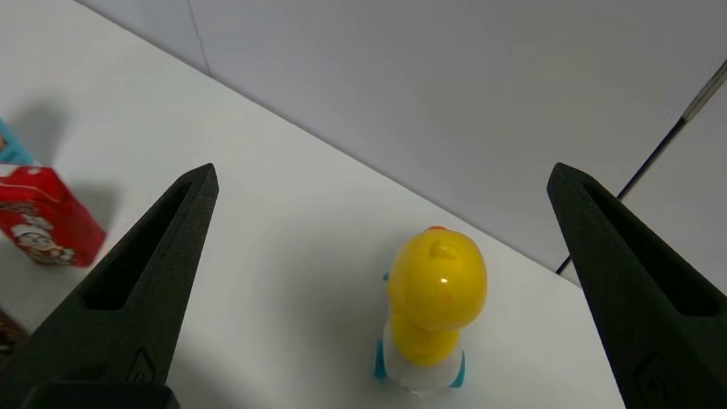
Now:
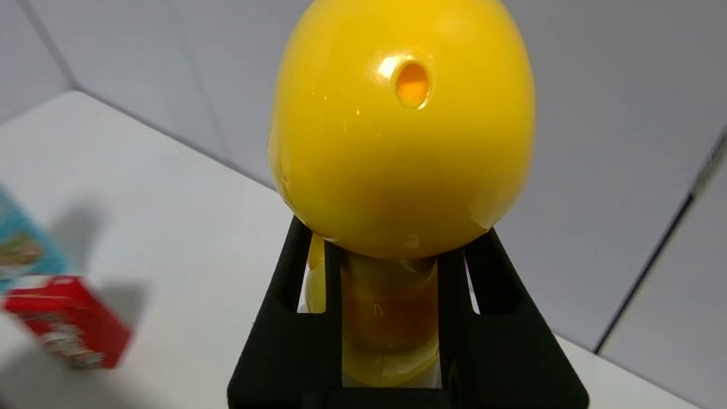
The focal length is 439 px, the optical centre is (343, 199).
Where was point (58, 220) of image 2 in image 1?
[17, 115]
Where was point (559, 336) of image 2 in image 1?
[522, 253]
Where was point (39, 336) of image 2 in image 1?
[7, 227]
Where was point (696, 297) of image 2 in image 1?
[664, 222]
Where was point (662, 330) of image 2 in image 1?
hidden
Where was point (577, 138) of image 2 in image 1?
[581, 54]
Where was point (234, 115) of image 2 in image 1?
[215, 13]
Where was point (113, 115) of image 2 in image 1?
[74, 7]
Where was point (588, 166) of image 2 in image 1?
[586, 86]
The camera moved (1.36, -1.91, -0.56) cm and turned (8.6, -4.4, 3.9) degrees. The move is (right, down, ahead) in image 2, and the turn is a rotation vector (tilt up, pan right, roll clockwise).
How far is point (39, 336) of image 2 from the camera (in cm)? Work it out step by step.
In image 1: (7, 227)
Lens distortion: small
With the camera's turn undone = (7, 227) rotated by (-8.6, 4.4, -3.9) degrees = (55, 312)
Parallax in y = 312 − 336 = -24 px
Pixels from centre = 312 − 199 = 113 px
Depth = (focal length × move down − pixels from centre × move ahead) ÷ parallax = (439 × (-1.91) − 113 × (-0.56)) ÷ (-24) = (-838.49 − (-63.28)) ÷ (-24) = -775.21 ÷ (-24) = 32.3 cm
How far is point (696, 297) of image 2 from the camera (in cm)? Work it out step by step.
In image 1: (664, 222)
Lens distortion: small
With the camera's turn undone = (664, 222) rotated by (-8.6, 4.4, -3.9) degrees = (728, 268)
Parallax in x = 728 − 696 = 32 px
Pixels from centre = 728 − 343 = 385 px
Depth = (focal length × move right − pixels from centre × move ahead) ÷ parallax = (439 × 1.36 − 385 × (-0.56)) ÷ 32 = (597.04 − (-215.6)) ÷ 32 = 812.64 ÷ 32 = 25.4 cm
